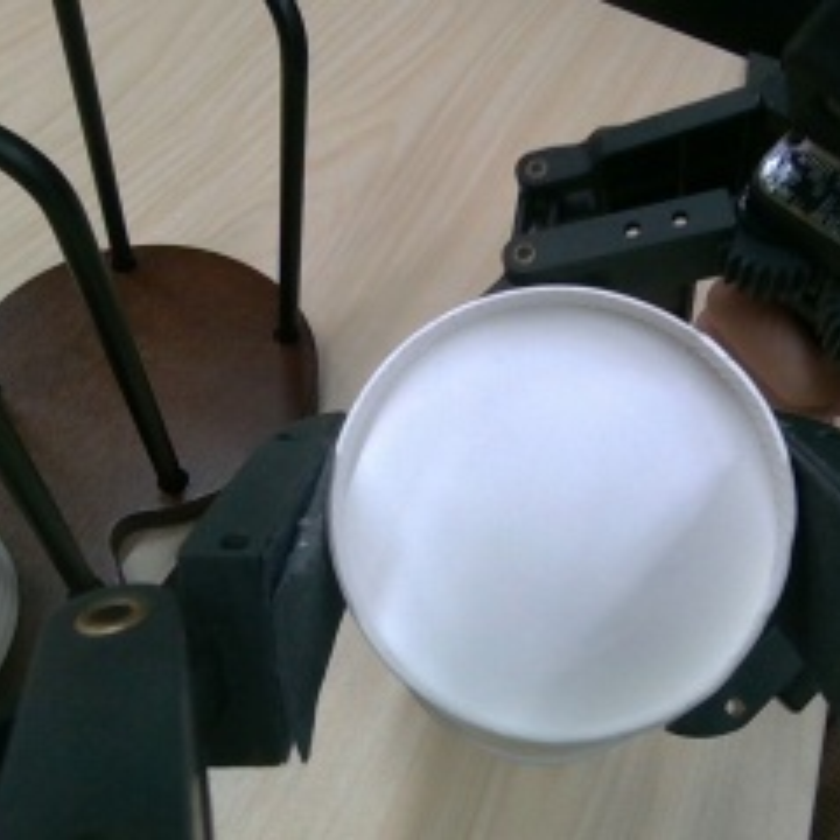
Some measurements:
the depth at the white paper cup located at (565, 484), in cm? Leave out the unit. 8.6
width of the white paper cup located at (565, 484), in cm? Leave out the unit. 5.1
